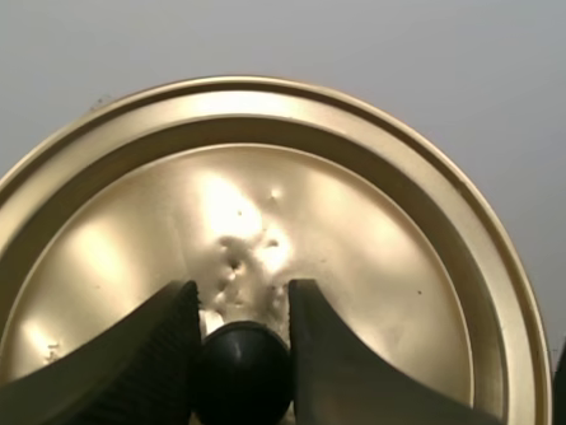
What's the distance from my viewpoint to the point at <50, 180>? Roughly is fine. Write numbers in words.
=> one hundred fifty-eight millimetres
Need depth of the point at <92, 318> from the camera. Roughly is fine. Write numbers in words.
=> one hundred fifty-eight millimetres
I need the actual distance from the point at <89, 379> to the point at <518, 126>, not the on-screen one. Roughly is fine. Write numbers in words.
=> four hundred nine millimetres
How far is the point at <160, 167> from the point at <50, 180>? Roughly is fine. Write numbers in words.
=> thirty-four millimetres
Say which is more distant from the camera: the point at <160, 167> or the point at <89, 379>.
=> the point at <160, 167>
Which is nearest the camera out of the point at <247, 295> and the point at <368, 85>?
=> the point at <247, 295>
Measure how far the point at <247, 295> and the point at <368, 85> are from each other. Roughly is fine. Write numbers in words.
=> two hundred sixty-four millimetres
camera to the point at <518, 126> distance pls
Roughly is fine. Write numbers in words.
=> four hundred three millimetres
